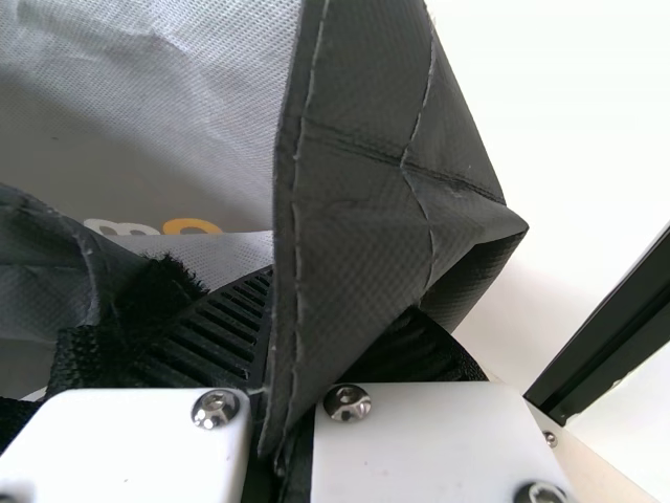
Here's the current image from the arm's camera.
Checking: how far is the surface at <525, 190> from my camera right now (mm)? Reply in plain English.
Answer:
Roughly 280 millimetres.
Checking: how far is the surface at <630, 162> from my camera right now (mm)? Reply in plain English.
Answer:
Roughly 225 millimetres.
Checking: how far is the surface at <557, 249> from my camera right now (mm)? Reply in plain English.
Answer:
Roughly 285 millimetres.
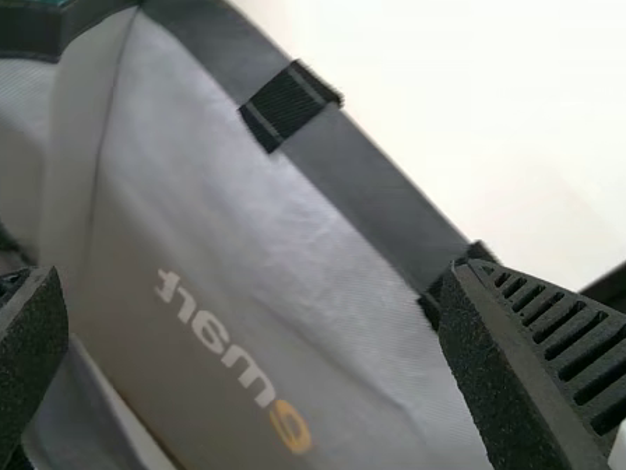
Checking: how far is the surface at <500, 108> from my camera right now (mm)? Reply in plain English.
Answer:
Roughly 564 millimetres.
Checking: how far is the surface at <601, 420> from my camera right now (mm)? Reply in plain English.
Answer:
Roughly 72 millimetres.
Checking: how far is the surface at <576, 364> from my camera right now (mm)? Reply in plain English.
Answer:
Roughly 82 millimetres.
